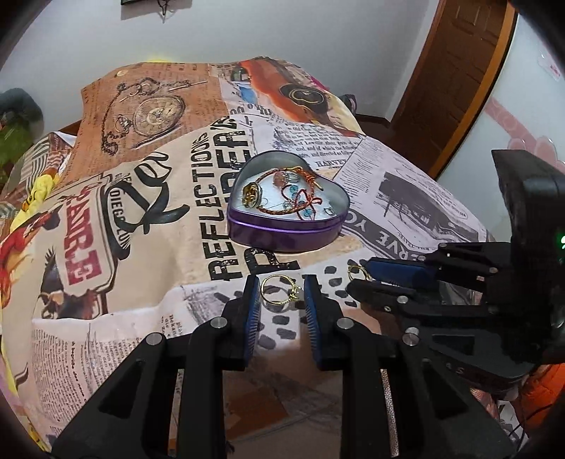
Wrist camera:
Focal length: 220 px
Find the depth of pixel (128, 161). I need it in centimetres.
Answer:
About 31.5 cm.
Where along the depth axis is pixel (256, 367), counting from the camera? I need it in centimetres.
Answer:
About 10.3 cm.
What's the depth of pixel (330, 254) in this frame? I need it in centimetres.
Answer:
That's 17.4 cm.
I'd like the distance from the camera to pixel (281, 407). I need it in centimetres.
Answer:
Estimated at 8.6 cm.
